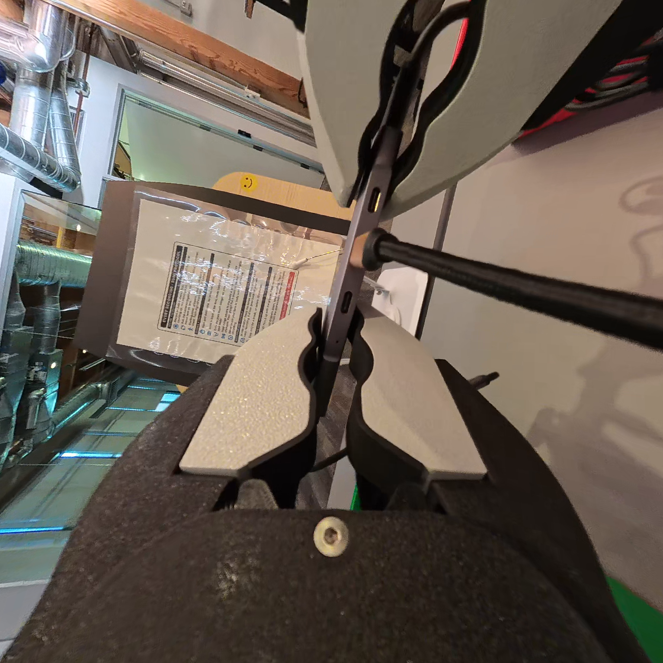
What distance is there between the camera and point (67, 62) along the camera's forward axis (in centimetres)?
270.8

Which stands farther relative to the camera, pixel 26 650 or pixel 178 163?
pixel 178 163

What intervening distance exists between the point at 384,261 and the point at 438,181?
38mm

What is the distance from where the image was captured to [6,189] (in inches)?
79.20

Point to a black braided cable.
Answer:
(520, 290)

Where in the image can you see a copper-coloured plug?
(359, 253)

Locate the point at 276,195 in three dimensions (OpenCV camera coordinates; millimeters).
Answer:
(-78, -195, 427)

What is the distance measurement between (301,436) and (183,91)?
5152mm

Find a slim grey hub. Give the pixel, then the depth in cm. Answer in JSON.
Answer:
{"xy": [344, 278], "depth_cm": 10.5}

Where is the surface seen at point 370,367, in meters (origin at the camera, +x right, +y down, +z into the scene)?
(0.012, 0.011, 0.092)

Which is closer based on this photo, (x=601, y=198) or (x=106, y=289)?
(x=601, y=198)

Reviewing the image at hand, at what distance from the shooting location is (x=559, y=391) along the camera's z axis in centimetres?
27.3

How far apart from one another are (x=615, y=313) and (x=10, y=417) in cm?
426.0

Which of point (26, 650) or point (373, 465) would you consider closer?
point (26, 650)

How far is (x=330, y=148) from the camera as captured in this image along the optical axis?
0.318 feet

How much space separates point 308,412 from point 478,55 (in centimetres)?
9.5

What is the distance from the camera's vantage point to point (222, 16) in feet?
12.844

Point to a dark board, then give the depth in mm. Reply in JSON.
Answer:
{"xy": [107, 267], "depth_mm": 484}

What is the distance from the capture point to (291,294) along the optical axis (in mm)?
434

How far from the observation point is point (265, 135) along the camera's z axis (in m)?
3.722

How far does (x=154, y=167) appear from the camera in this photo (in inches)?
147.10
